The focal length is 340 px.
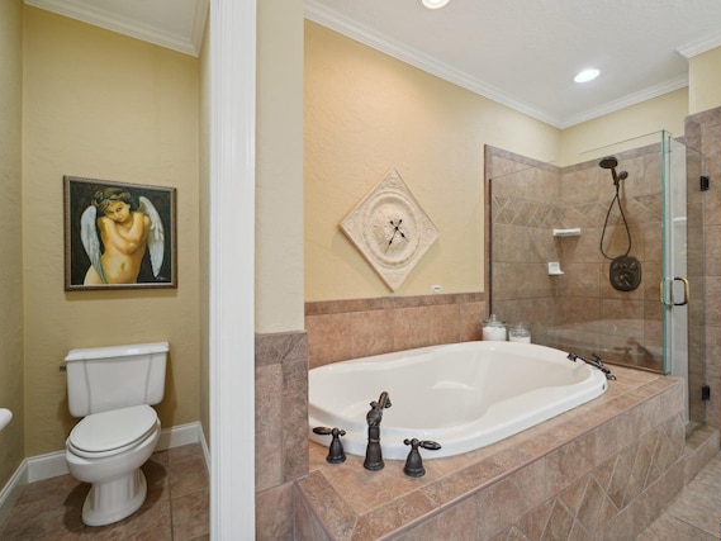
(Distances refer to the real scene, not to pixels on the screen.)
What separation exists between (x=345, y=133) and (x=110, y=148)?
4.64 ft

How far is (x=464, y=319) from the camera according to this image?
269 cm

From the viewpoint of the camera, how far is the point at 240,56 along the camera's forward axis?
3.23 feet

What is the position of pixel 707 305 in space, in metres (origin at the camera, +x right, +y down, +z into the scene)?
(2.33, 0.24, 2.27)

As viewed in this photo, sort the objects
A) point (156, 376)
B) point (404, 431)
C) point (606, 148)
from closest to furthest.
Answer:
point (404, 431) < point (156, 376) < point (606, 148)

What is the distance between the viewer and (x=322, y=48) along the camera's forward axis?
2.06m

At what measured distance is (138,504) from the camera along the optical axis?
1697 millimetres

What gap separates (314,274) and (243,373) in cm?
109

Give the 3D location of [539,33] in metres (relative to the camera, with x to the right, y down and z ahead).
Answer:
(1.15, -1.53, 2.19)

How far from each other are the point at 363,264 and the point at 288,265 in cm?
117

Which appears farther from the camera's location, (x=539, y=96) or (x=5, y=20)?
(x=539, y=96)

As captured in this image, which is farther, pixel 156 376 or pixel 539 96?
pixel 539 96

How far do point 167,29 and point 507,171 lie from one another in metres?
2.71

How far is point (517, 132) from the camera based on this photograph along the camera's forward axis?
10.1 feet

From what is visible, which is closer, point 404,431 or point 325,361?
point 404,431

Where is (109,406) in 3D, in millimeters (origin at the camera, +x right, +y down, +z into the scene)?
(-1423, 769, 1951)

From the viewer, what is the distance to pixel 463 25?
6.99ft

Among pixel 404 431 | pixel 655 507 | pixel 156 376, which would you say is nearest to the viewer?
pixel 404 431

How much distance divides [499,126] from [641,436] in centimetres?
245

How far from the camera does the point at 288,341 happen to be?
107cm

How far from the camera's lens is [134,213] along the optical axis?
2.13m

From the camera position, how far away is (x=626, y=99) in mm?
2992

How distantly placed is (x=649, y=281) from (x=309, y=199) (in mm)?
2470
